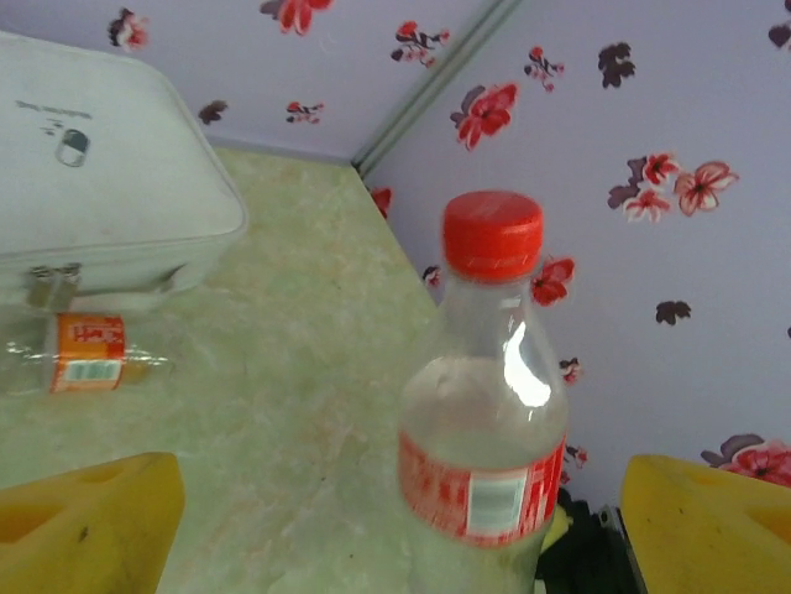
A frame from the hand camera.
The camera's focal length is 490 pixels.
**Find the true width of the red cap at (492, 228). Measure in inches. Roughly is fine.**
1 inch

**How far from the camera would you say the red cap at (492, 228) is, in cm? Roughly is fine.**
14 centimeters

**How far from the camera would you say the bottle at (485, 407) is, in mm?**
162 millimeters

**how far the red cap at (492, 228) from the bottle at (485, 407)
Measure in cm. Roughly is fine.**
6 centimeters

